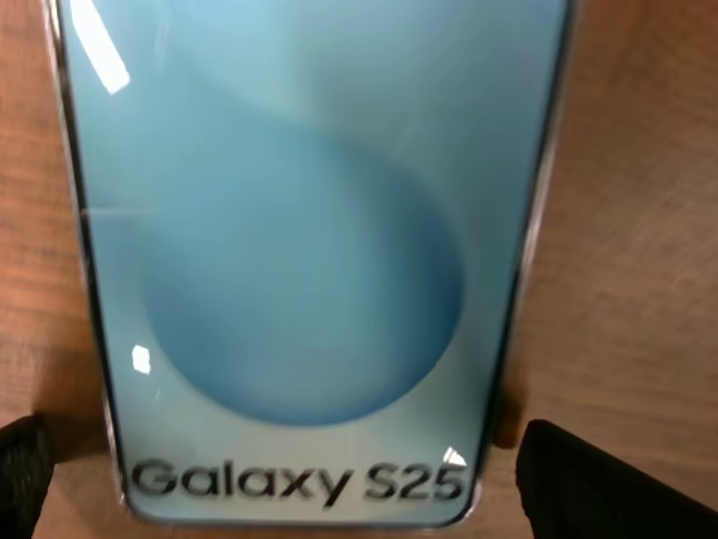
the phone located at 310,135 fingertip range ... 5.9 cm
